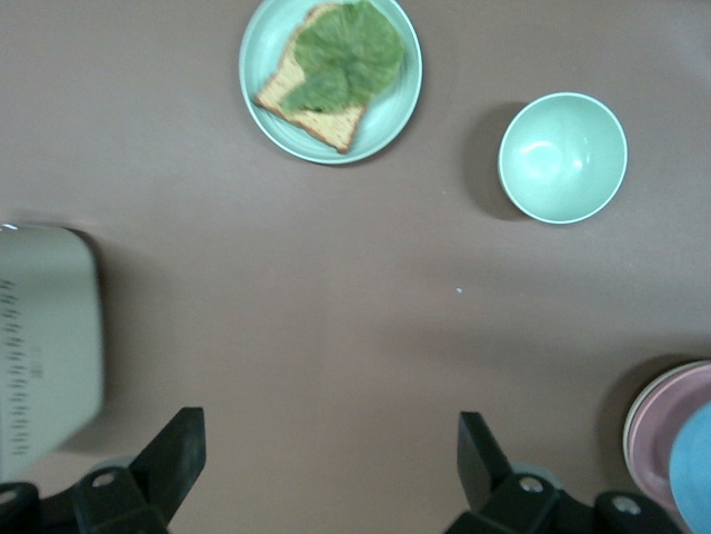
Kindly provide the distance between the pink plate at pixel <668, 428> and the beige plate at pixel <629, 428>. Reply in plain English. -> The beige plate at pixel <629, 428> lies at a distance from the pink plate at pixel <668, 428> of about 3.9 centimeters.
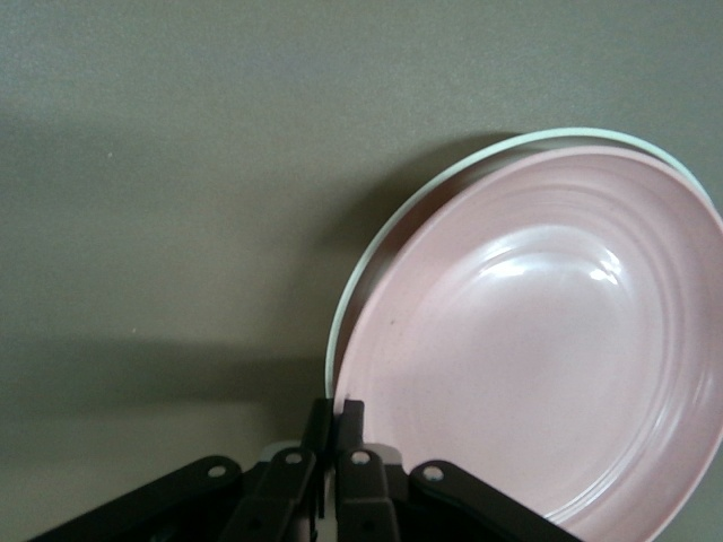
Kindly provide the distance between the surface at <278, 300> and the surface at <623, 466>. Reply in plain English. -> The surface at <623, 466> lies at a distance from the surface at <278, 300> of about 19.1 centimeters.
